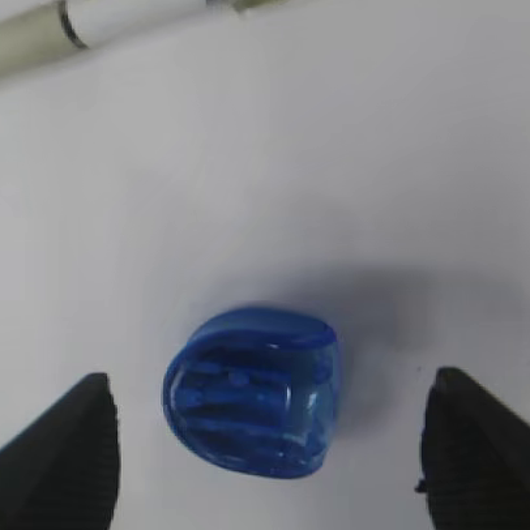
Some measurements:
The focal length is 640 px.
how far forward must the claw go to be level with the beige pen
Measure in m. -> about 0.056 meters
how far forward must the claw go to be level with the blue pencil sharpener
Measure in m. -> about 0.021 meters
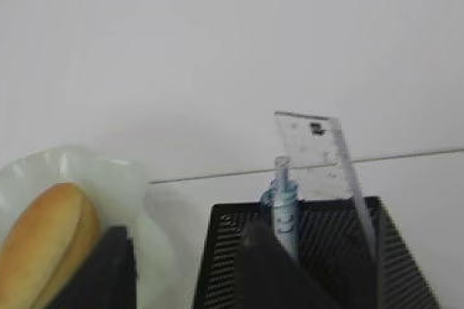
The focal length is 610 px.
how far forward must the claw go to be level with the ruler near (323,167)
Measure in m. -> about 0.097 meters
